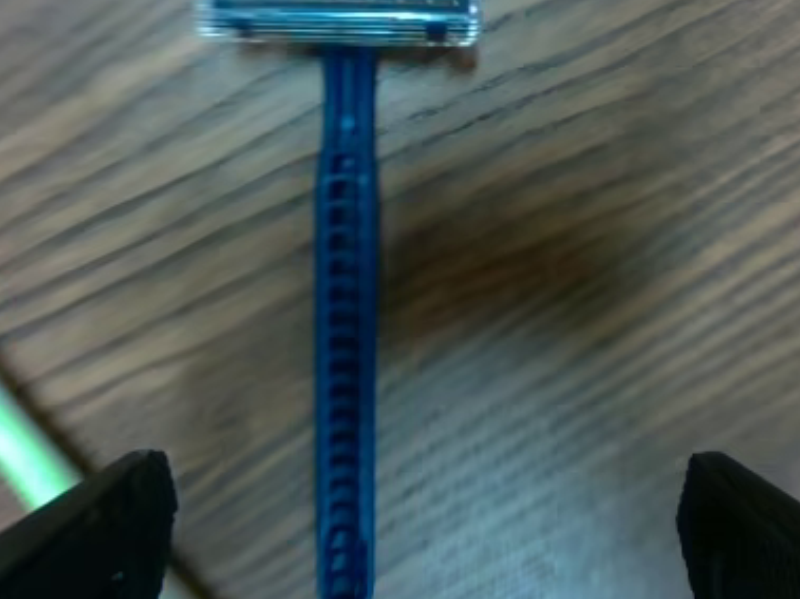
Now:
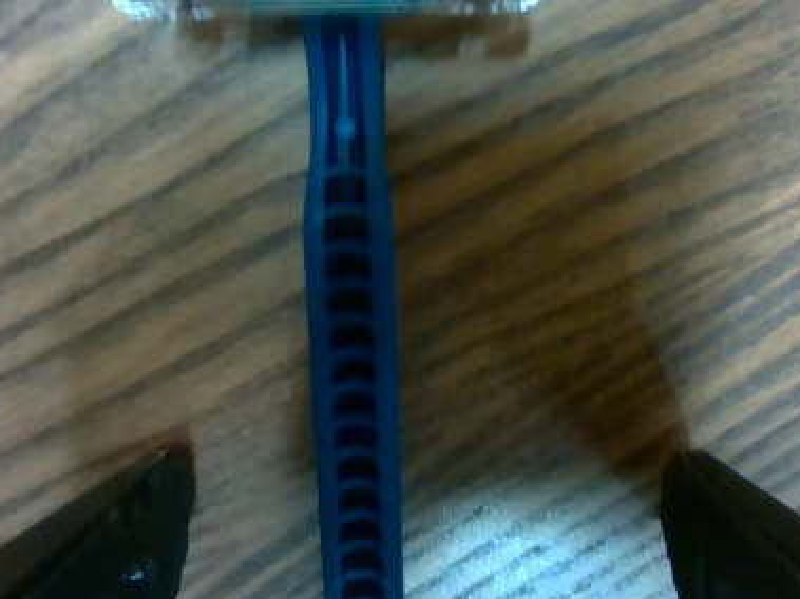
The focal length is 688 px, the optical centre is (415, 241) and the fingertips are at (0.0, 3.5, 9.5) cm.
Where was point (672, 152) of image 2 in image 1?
[574, 151]
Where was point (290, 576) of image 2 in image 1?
[290, 461]
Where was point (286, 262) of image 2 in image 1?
[301, 219]
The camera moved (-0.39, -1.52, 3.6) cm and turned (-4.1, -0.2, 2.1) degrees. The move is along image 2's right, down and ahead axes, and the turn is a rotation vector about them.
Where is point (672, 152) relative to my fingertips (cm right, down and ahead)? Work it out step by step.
Same point in image 1: (574, 151)
Lens distortion: small
With the camera's turn undone = (574, 151) rotated by (4.1, 0.2, -2.1) degrees = (574, 94)
Disparity in x = 574 - 672 = -98 px
Pixels from centre = 574 - 415 = 159 px
Depth = (focal length · move right - pixels from centre · move ahead) / disparity = (688 · (-0.39) - 159 · 3.6) / (-98) = (-268.32 - 572.4) / (-98) = -840.72 / (-98) = 8.6 cm
Right of the camera = (x - centre x) · depth / focal length = (672 - 415) · 8.6 / 688 = 3.2 cm
Down from the camera = (y - centre y) · depth / focal length = (152 - 241) · 8.6 / 688 = -1.1 cm
From the fingertips = (right, down, depth) - fingertips = (3.2, -1.1, 8.6) - (0.0, 3.5, 9.5) = (3.2, -4.6, -0.9) cm
Between the fingers? no
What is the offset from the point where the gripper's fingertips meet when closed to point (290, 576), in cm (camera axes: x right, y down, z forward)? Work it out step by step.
Same point in image 1: (290, 461)
Lens distortion: small
With the camera's turn undone = (290, 461) rotated by (4.1, 0.2, -2.1) degrees = (302, 412)
Disparity in y = 412 - 576 = -164 px
Pixels from centre = 412 - 241 = 171 px
Depth = (focal length · move down - pixels from centre · move ahead) / disparity = (688 · (-1.52) - 171 · 3.6) / (-164) = (-1045.76 - 615.6) / (-164) = -1661.36 / (-164) = 10.1 cm
Right of the camera = (x - centre x) · depth / focal length = (290 - 415) · 10.1 / 688 = -1.8 cm
Down from the camera = (y - centre y) · depth / focal length = (576 - 241) · 10.1 / 688 = 4.9 cm
From the fingertips = (right, down, depth) - fingertips = (-1.8, 4.9, 10.1) - (0.0, 3.5, 9.5) = (-1.8, 1.4, 0.6) cm
Between the fingers? maybe
